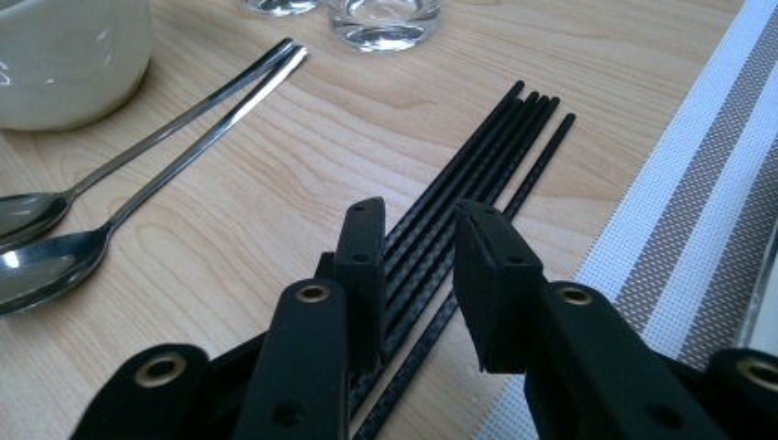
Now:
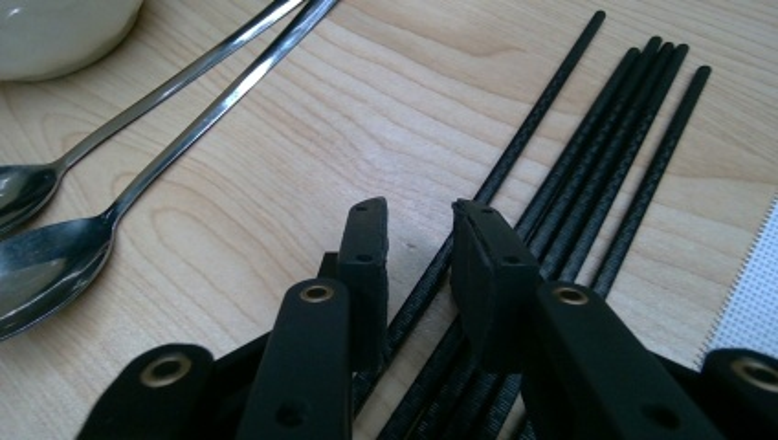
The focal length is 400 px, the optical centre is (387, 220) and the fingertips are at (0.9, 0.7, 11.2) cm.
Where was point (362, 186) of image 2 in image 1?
[299, 206]
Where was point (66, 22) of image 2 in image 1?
[85, 88]
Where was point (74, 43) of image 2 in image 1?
[90, 102]
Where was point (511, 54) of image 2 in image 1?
[425, 106]
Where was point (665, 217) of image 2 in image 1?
[528, 226]
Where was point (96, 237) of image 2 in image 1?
[93, 244]
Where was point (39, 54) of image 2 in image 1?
[63, 110]
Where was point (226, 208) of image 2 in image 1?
[194, 223]
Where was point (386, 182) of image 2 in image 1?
[317, 203]
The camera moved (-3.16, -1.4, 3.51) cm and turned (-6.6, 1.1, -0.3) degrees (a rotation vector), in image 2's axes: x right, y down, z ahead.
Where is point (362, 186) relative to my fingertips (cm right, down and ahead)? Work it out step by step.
In image 1: (299, 206)
Lens distortion: small
Corrected for the turn = (299, 206) rotated by (6.6, -1.1, 0.3) degrees = (290, 159)
Disparity in x = 290 - 362 = -72 px
Pixels from centre = 290 - 387 = -97 px
Depth = (focal length * move right - pixels from centre * move ahead) / disparity = (400 * (-3.16) - (-97) * 3.51) / (-72) = (-1264 - (-340.47)) / (-72) = -923.53 / (-72) = 12.8 cm
Right of the camera = (x - centre x) * depth / focal length = (362 - 387) * 12.8 / 400 = -0.8 cm
Down from the camera = (y - centre y) * depth / focal length = (186 - 220) * 12.8 / 400 = -1.1 cm
Offset = (right, down, depth) - fingertips = (-0.8, -1.1, 12.8) - (0.9, 0.7, 11.2) = (-1.7, -1.8, 1.6) cm
Is that point where the fingertips would close? no
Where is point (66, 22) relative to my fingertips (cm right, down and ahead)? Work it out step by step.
In image 1: (85, 88)
Lens distortion: small
Corrected for the turn = (85, 88) rotated by (6.6, -1.1, 0.3) degrees = (59, 30)
Disparity in y = 30 - 22 = 8 px, too small to triangulate
Depth ≈ 13.2 cm
Right of the camera = (x - centre x) * depth / focal length = (66 - 387) * 13.2 / 400 = -10.6 cm
Down from the camera = (y - centre y) * depth / focal length = (22 - 220) * 13.2 / 400 = -6.5 cm
Offset = (right, down, depth) - fingertips = (-10.6, -6.5, 13.2) - (0.9, 0.7, 11.2) = (-11.5, -7.2, 2.0) cm
Is that point where the fingertips would close? no
